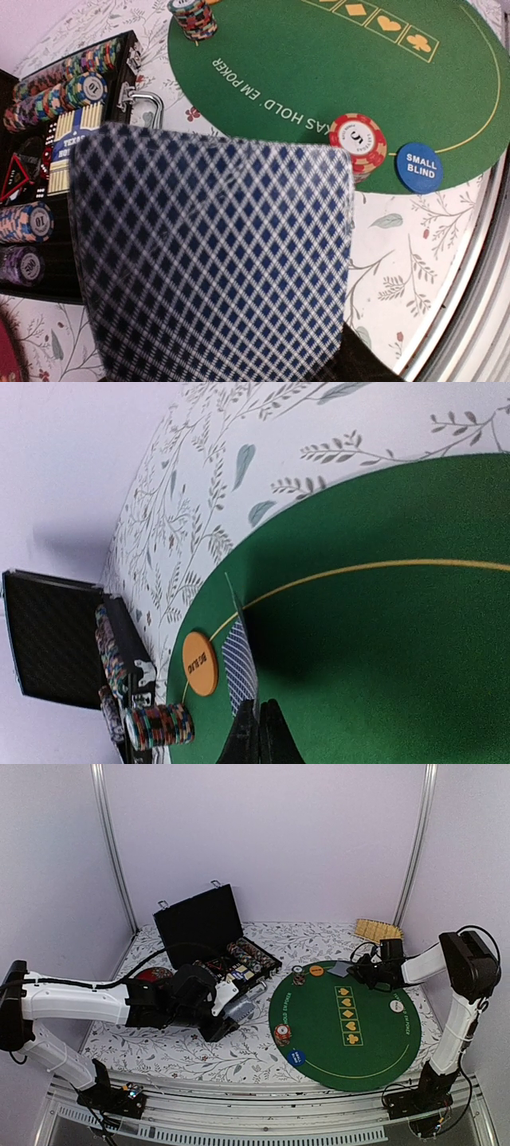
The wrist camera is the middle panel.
Q: Estimate how far from the lens the orange button seen at 199,663 is. Tell me briefly.
A: About 7.3 in.
Q: Estimate how far from the lens the surface at 327,642 is. Tell me briefly.
A: About 4.3 in.
Q: Estimate how far from the lens the surface at 477,516 is. Tell me briefly.
A: About 2.6 in.
Q: Estimate how far from the lens the surface at 63,543 is. Tell me briefly.
A: About 18.5 in.
Q: Estimate how far from the lens the surface at 419,711 is. Tell me briefly.
A: About 3.0 in.
Q: Estimate how far from the lens the surface at 397,672 is. Tell me briefly.
A: About 3.3 in.
Q: Where along the depth axis is the surface at 483,624, counting from the camera? Answer in a sentence.
A: It's roughly 2.5 in from the lens.
